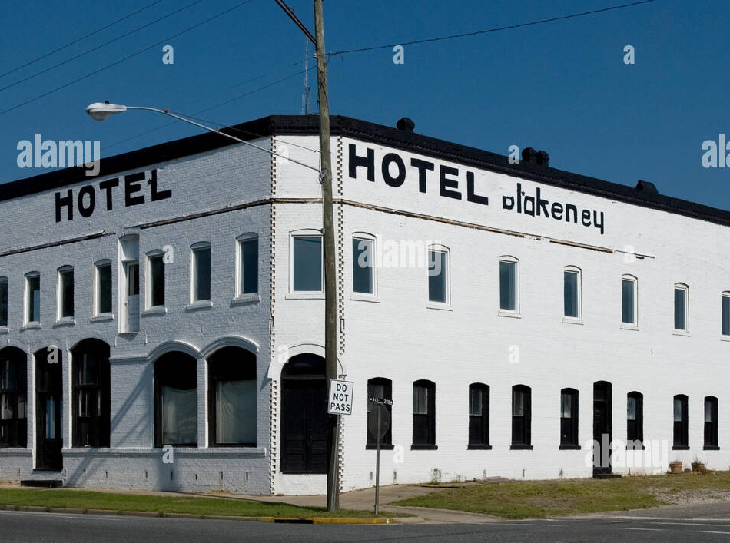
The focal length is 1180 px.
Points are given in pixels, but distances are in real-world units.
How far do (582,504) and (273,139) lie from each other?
1256 cm

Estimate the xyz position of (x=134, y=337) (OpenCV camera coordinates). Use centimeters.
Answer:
(-701, 201, 3616)

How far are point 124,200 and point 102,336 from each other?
4290 mm

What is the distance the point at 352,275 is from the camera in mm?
32089

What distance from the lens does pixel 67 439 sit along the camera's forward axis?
3812 cm

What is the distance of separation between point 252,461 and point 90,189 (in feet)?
37.5

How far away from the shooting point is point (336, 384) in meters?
24.7

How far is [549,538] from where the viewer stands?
61.2 ft

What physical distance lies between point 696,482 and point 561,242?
8.66 meters

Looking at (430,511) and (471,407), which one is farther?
(471,407)

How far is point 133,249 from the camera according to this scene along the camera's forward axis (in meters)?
36.6

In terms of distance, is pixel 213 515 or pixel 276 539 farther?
pixel 213 515

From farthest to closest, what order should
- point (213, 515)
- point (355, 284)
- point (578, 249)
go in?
point (578, 249), point (355, 284), point (213, 515)

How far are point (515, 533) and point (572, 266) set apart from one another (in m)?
19.7

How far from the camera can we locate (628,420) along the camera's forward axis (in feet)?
132

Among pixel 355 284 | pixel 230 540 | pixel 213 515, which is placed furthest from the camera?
pixel 355 284

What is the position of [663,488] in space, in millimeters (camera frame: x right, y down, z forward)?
(8494, 6166, 33356)

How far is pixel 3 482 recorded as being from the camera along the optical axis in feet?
132

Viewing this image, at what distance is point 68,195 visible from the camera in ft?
128

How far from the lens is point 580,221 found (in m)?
39.1

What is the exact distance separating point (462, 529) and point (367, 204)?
43.4ft

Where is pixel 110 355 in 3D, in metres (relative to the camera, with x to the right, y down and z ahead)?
(-7.89, 2.62, 36.90)

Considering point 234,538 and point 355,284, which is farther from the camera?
point 355,284
